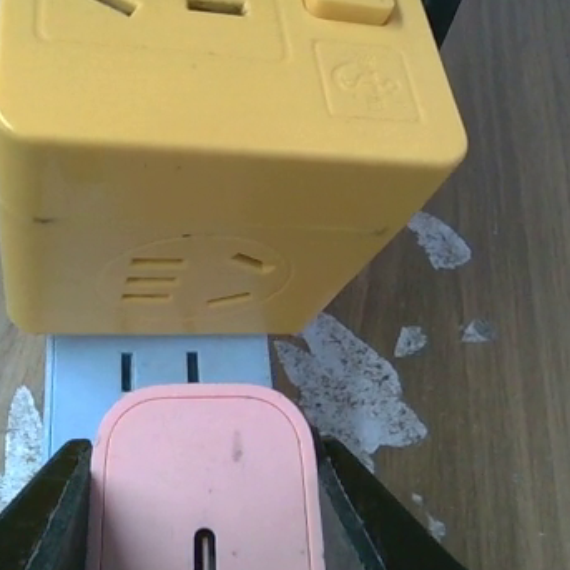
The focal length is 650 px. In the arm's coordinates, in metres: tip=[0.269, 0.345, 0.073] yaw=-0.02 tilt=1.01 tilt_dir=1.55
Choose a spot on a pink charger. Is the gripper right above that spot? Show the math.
Pink charger: at (206, 539)
Going straight down, the gripper lands at: (203, 478)
Offset right in the picture ≈ 0.000 m
Offset up in the picture ≈ -0.011 m
Picture right, in the arm's axes = (cos(yaw), sin(yaw)) = (cos(-0.02), sin(-0.02)) = (1.000, -0.020)
Picture up, in the arm's axes = (-sin(yaw), cos(yaw)) = (0.020, 1.000)
Move = offset right · picture right + offset up · picture up = 0.000 · (1.000, -0.020) + (-0.011) · (0.020, 1.000) = (0.000, -0.011) m
Target = tip + move = (0.269, 0.345) + (0.000, -0.011) = (0.269, 0.334) m
Distance to move = √(0.000² + (-0.011)²) = 0.011 m
Lined up (within 0.02 m)? 0.011 < 0.02, so yes
